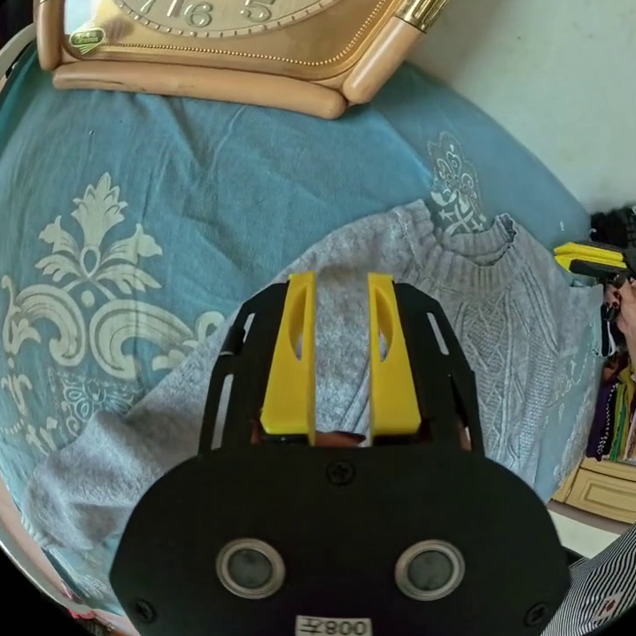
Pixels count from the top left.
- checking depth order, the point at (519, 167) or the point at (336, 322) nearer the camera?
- the point at (336, 322)
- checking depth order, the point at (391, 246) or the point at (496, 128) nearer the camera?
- the point at (391, 246)
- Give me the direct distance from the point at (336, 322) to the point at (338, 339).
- 0.018 m
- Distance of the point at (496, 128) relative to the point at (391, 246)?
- 0.463 m
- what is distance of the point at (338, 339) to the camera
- 0.259 m
